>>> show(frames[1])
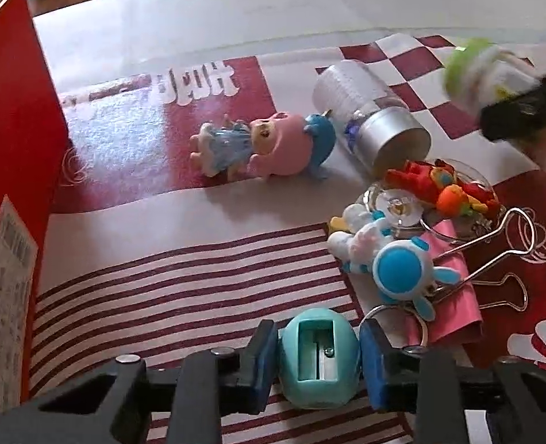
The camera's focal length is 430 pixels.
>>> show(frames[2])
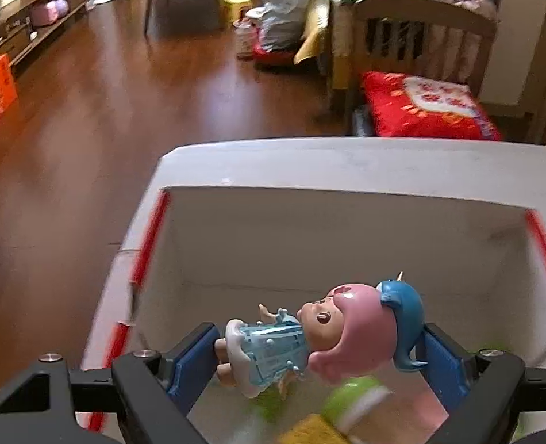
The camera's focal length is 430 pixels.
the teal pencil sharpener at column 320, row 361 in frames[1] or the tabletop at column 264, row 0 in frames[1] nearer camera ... The teal pencil sharpener
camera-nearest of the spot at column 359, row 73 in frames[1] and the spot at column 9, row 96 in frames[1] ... The spot at column 9, row 96 in frames[1]
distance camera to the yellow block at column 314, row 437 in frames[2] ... 0.241 meters
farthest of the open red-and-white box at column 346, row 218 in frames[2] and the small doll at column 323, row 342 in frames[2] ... The open red-and-white box
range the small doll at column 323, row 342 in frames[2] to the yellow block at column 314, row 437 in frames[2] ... 0.146 meters
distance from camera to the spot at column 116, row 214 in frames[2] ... 1.533 meters
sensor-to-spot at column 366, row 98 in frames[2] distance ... 1.186 meters
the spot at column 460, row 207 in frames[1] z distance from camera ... 0.178 meters
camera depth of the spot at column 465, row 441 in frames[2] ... 0.061 meters
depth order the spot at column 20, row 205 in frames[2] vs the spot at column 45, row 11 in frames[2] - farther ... The spot at column 45, row 11 in frames[2]
